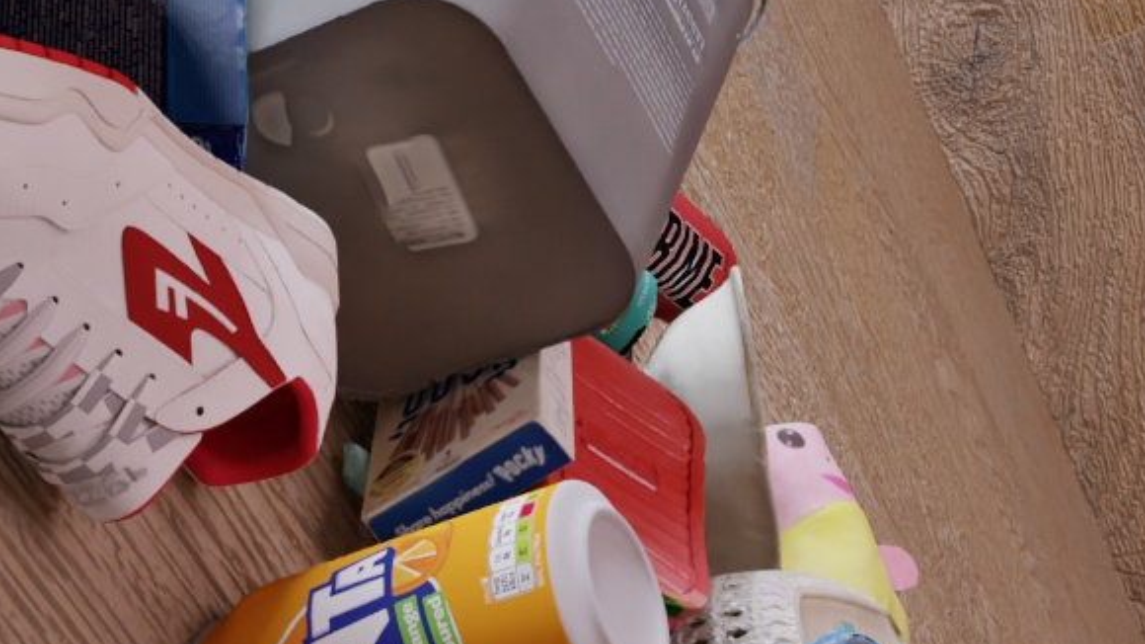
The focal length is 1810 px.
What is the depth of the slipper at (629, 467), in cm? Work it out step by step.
Edge pixels: (576, 339), (696, 610)
True span across the line of sight: about 12.4 cm
Span in the image = sqrt((696 - 576)^2 + (610 - 339)^2) = 296 px
Depth = focal length * true span / span in the image = 1810 * 12.4 / 296 = 75.8 cm
